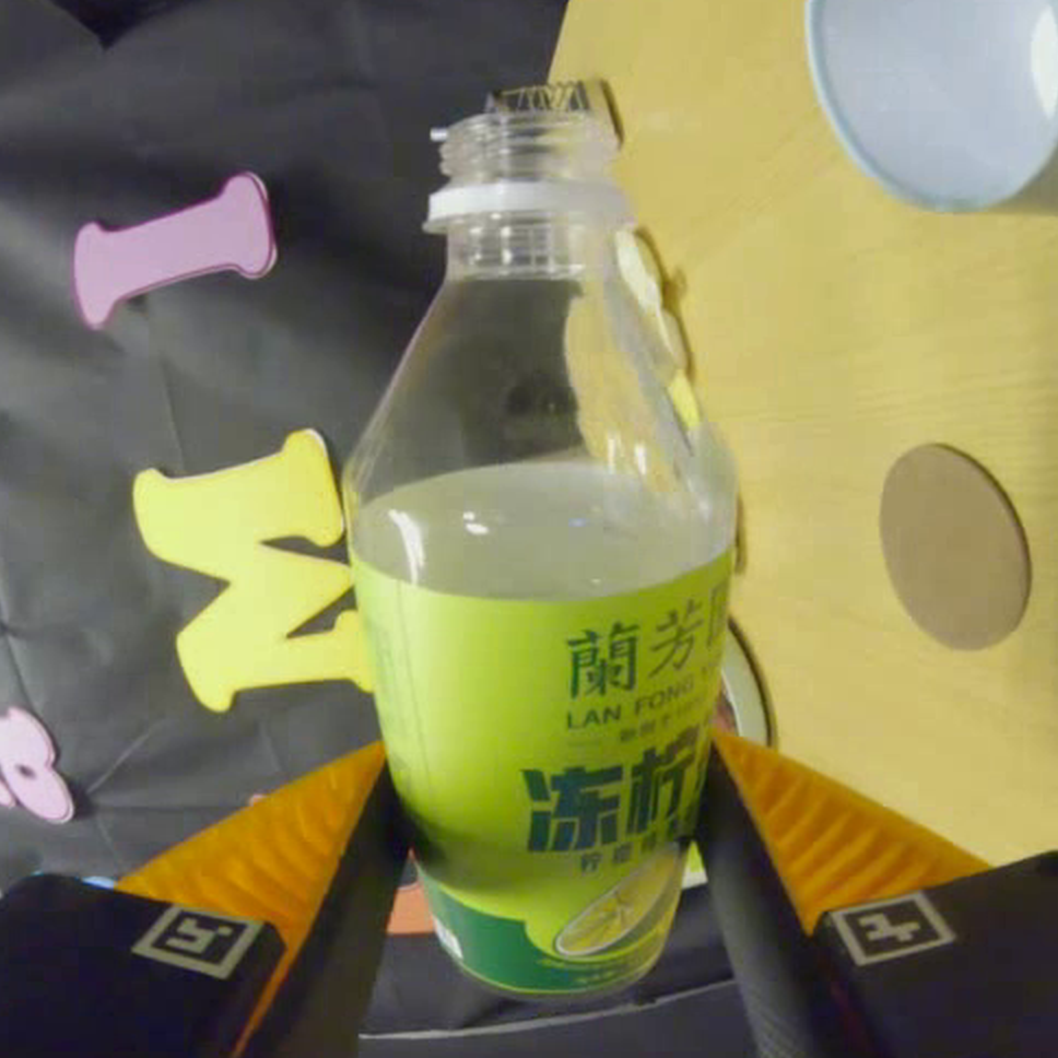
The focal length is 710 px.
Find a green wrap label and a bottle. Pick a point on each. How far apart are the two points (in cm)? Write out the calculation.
Green wrap label: at (547, 698), depth ≈ 8.6 cm
Bottle: at (538, 490), depth ≈ 8.7 cm
Offset across the image ≈ 3.1 cm
Depth offset = 8.7 - 8.6 = 0.1 cm
Distance = √(offset across the image² + depth offset²) = √(3.1² + 0.1²) = 3.1 cm
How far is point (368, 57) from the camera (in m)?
0.741
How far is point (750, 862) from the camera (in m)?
0.085
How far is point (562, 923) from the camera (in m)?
0.100
